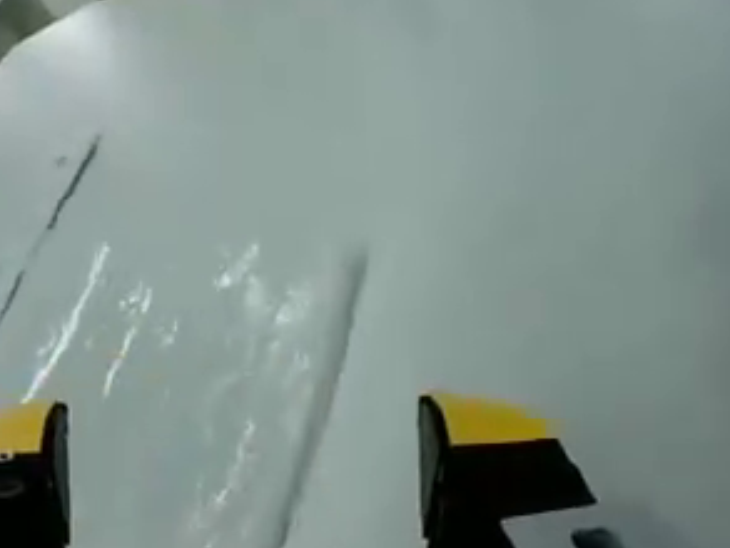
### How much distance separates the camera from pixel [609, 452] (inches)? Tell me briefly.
The estimated depth of pixel [609, 452] from the camera is 7.2 in.

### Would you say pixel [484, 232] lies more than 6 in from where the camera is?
yep

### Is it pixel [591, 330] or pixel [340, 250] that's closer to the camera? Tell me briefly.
In the depth comparison of pixel [591, 330] and pixel [340, 250], the closer one is pixel [591, 330].

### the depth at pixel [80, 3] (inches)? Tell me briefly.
The depth of pixel [80, 3] is 98.9 in.

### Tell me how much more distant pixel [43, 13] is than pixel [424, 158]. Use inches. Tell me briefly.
With pixel [424, 158] set to zero depth, pixel [43, 13] sits at 79.2 in.

